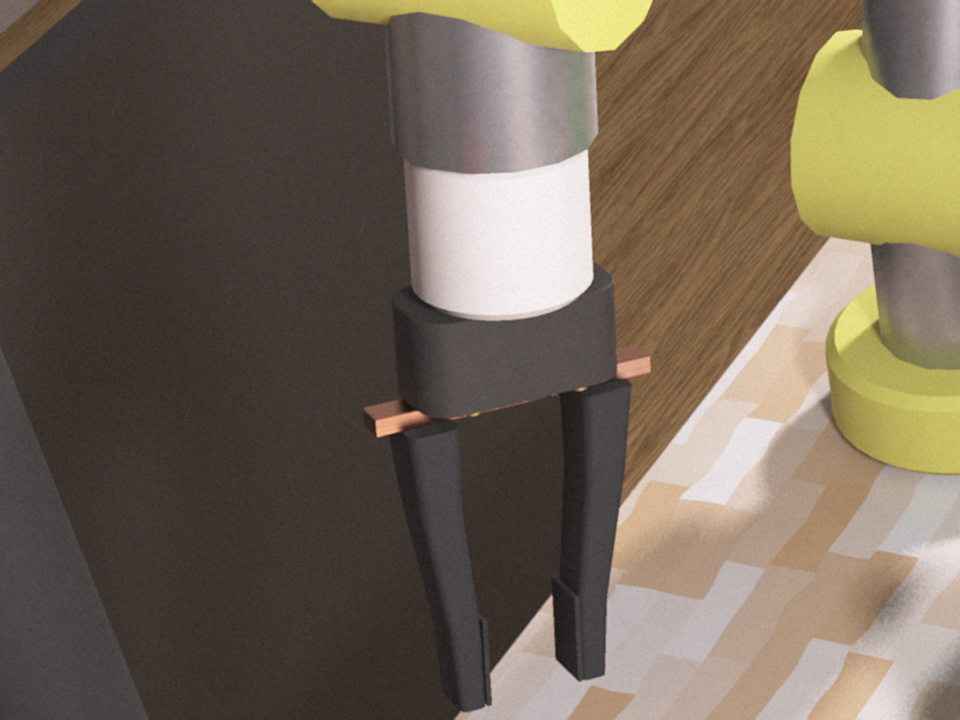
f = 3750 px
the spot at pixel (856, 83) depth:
1.3 metres.
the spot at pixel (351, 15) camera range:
1.0 metres.
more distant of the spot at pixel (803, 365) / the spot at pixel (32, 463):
The spot at pixel (803, 365).
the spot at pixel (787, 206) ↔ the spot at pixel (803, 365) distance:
1.8 metres.
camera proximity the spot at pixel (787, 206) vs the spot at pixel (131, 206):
The spot at pixel (131, 206).
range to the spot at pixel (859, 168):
1.3 metres.
